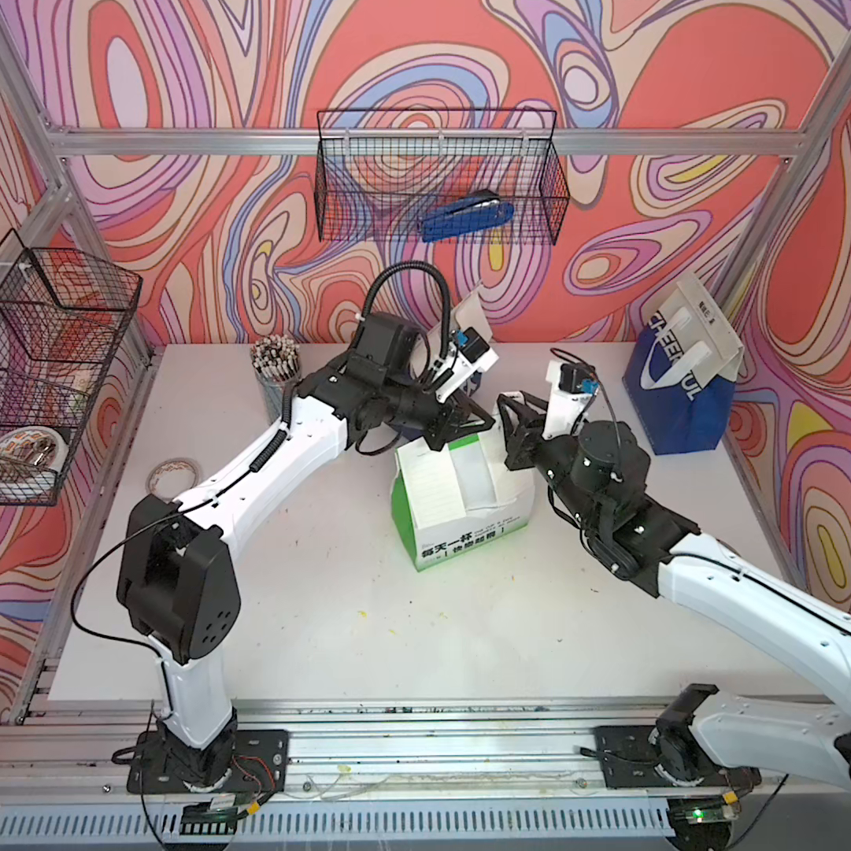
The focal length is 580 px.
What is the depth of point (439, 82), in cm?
87.6
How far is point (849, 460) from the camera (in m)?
0.84
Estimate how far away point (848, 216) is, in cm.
84.5
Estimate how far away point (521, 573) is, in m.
0.92
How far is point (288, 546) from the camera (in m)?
0.95
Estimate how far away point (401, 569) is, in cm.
92.7
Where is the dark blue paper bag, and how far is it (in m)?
(681, 372), 0.944 m
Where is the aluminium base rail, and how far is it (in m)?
(361, 775), 0.743 m
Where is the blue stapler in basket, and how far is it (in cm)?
(485, 209), 90.4 cm
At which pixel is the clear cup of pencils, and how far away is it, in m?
(275, 360), 0.956 m
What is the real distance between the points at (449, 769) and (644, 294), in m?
0.92
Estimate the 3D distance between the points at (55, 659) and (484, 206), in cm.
93.5
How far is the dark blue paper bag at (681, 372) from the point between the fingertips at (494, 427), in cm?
38.9
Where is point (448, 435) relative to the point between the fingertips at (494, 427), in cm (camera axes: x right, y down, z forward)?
-6.5, 0.8, -3.8
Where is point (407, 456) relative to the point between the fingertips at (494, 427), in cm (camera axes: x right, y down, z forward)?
-11.6, 3.7, -1.3
